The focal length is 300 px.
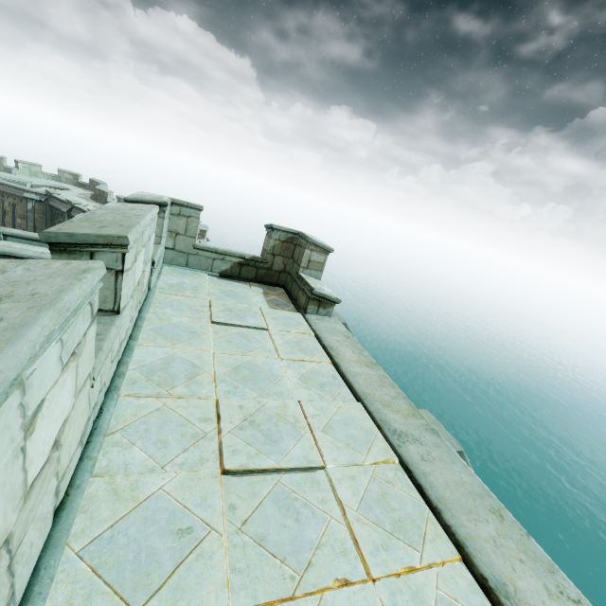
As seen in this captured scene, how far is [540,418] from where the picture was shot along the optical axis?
229ft

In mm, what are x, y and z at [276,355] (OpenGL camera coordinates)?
(-371, -748, -4312)

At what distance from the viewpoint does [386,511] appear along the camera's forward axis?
8.13 feet

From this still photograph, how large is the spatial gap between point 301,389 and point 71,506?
92.5 inches

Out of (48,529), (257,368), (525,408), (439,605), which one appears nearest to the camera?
(48,529)

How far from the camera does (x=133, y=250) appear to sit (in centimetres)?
291

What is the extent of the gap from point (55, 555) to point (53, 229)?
2303 mm

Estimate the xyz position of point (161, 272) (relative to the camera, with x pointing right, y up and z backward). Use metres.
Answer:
(-2.74, 0.60, -5.88)

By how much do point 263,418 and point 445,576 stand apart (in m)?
1.83

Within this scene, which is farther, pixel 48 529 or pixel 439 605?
pixel 439 605

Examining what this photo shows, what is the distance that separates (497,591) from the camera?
6.86 ft

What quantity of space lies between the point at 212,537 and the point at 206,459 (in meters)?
0.60

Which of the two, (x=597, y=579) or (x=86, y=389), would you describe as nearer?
(x=86, y=389)

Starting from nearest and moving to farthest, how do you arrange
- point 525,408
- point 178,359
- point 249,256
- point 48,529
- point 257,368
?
point 48,529 < point 178,359 < point 257,368 < point 249,256 < point 525,408

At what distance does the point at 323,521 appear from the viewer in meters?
2.27

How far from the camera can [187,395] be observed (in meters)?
3.03

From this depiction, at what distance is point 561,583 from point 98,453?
11.8 feet

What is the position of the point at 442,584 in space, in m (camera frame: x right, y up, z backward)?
(0.97, -1.95, -2.10)

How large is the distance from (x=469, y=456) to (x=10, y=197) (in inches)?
2488

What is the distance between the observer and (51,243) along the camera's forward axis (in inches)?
99.2

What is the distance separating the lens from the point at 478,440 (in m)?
50.0

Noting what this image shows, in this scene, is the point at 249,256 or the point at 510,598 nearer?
the point at 510,598

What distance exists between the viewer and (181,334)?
4.03 metres
